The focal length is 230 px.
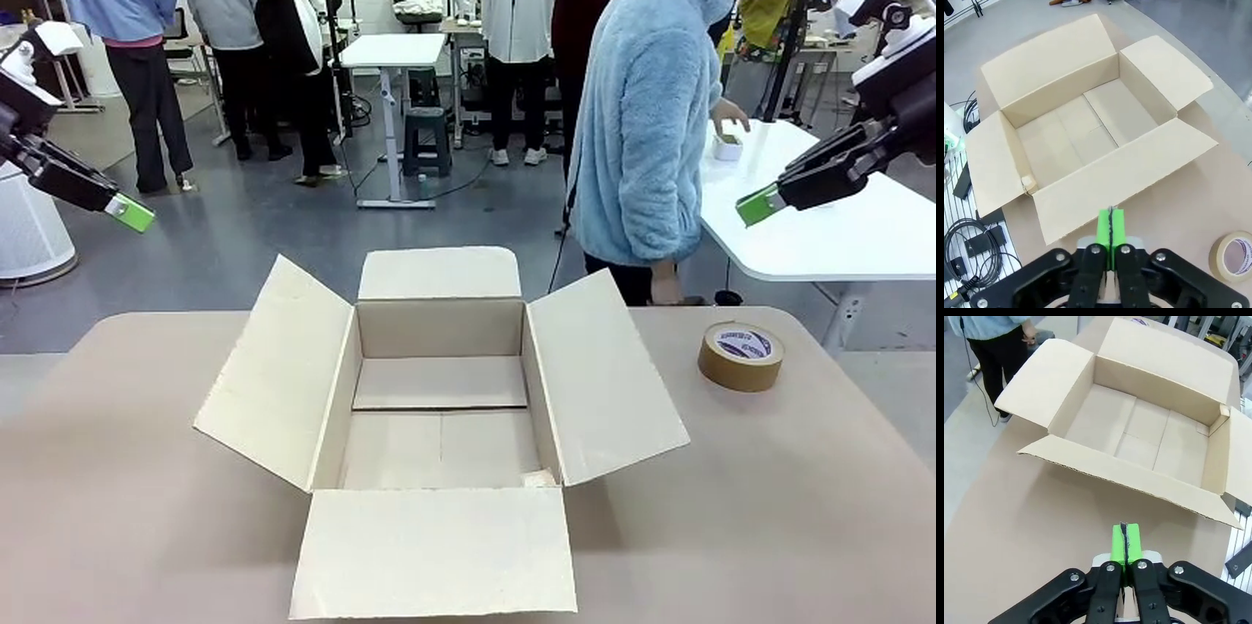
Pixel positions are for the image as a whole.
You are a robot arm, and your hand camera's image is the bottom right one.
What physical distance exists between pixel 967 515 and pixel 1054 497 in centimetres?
19.8

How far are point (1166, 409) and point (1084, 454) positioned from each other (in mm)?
339

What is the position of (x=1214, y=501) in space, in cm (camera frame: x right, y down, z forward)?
(19.8, 5.3, 36.2)

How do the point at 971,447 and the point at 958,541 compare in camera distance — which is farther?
the point at 971,447

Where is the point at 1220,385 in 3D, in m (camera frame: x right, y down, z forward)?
(0.312, -0.218, 0.510)

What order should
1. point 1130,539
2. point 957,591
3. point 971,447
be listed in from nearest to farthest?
1. point 1130,539
2. point 957,591
3. point 971,447

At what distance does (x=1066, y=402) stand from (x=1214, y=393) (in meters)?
0.364

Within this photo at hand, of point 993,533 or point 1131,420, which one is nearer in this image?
point 993,533

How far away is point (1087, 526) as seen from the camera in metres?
0.457

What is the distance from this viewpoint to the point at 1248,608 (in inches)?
2.40

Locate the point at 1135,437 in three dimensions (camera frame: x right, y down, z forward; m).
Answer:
(0.090, -0.078, 0.549)

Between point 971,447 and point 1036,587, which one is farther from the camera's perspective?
point 971,447

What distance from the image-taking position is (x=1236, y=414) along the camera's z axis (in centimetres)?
48.3

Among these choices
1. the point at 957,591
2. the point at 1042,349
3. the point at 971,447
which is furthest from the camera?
the point at 971,447

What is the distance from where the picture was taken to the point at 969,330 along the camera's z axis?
0.769 m

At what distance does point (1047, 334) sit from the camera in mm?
1396

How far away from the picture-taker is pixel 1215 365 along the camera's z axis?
0.501 m

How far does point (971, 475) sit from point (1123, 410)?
121.8cm

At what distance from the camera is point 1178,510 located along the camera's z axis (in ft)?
1.595

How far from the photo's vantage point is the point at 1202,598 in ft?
0.258

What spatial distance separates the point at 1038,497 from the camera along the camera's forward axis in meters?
0.471

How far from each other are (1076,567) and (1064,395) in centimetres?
33.8

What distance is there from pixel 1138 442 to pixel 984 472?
0.363m
